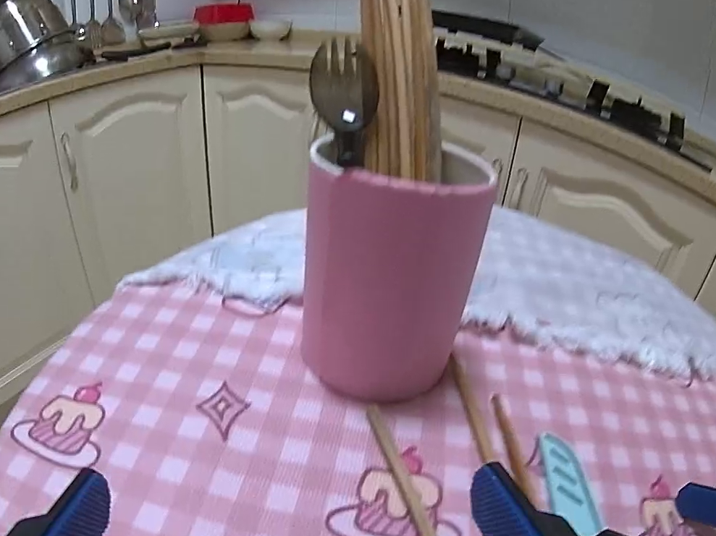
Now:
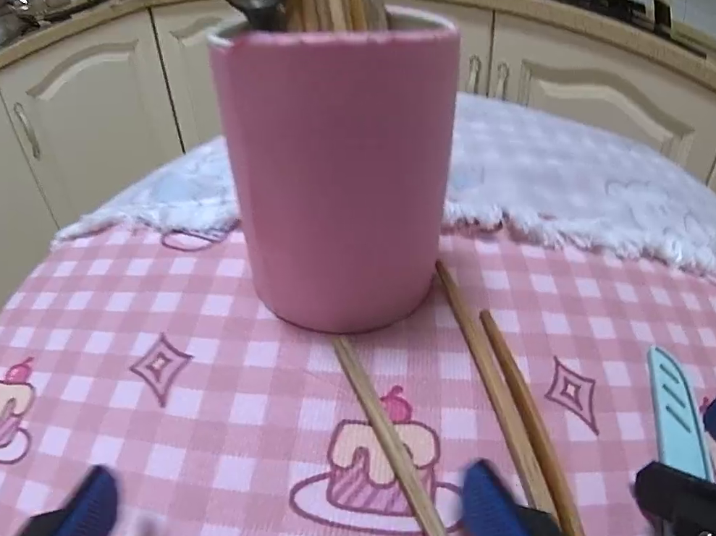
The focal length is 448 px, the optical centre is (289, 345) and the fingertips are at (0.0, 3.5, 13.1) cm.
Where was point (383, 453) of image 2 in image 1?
[399, 494]
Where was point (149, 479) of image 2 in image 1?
[212, 496]
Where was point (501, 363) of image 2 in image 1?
[503, 433]
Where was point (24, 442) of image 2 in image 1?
[94, 453]
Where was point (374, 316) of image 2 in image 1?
[400, 390]
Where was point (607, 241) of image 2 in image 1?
[591, 346]
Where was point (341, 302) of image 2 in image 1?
[377, 377]
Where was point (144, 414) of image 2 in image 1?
[208, 445]
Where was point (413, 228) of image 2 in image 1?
[442, 328]
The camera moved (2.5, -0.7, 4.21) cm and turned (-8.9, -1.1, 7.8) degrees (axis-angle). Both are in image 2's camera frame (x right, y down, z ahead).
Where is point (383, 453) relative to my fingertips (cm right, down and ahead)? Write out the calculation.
In image 1: (399, 494)
Lens distortion: too large to triangulate
Depth ≈ 13.8 cm
Right of the camera ≈ 3.0 cm
Down from the camera ≈ 3.5 cm
From the fingertips = (right, down, depth) − fingertips = (3.0, 3.5, 13.8) − (0.0, 3.5, 13.1) = (3.0, 0.0, 0.7) cm
Between the fingers? maybe
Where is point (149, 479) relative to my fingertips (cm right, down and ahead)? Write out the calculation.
In image 1: (212, 496)
Lens distortion: too large to triangulate
Depth ≈ 13.8 cm
Right of the camera ≈ -4.6 cm
Down from the camera ≈ 4.4 cm
From the fingertips = (right, down, depth) − fingertips = (-4.6, 4.4, 13.8) − (0.0, 3.5, 13.1) = (-4.6, 0.9, 0.7) cm
Between the fingers? maybe
